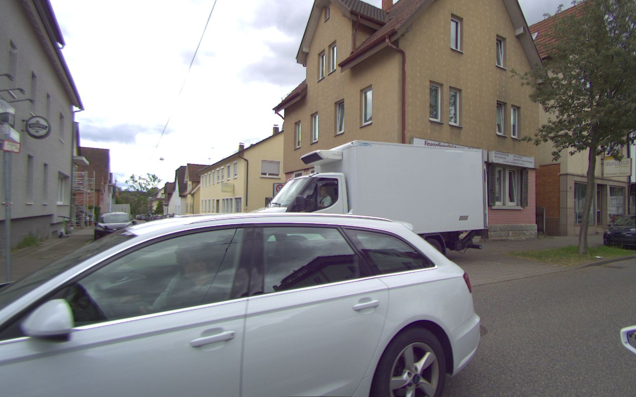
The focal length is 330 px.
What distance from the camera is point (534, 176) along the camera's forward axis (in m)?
19.4

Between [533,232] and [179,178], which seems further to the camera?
[179,178]

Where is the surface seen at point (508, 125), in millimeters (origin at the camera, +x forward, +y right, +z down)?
(15506, 8945, -3428)

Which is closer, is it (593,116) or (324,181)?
(324,181)

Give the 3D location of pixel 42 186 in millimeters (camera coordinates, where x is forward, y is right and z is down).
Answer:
(15523, -13217, -680)

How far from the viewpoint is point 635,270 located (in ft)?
27.0

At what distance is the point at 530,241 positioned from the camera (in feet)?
45.8

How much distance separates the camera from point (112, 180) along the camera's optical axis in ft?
206

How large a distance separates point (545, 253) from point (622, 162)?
14334 mm

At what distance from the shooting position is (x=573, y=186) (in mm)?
20117

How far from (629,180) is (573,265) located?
1999 cm

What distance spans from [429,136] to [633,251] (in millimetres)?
7893

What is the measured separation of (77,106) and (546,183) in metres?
30.7

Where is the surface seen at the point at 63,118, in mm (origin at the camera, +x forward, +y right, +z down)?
(19691, -15512, -4760)

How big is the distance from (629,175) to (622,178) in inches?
28.2

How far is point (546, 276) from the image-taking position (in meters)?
7.35

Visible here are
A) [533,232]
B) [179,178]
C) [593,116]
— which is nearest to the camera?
[593,116]

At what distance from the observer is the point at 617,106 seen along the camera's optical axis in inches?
398

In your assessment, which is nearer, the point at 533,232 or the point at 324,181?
the point at 324,181

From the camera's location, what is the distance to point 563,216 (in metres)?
18.2

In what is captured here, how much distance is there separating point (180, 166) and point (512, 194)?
201ft

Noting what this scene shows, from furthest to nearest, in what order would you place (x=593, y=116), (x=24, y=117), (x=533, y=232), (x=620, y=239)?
(x=533, y=232), (x=620, y=239), (x=24, y=117), (x=593, y=116)

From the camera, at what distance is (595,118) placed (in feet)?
32.4
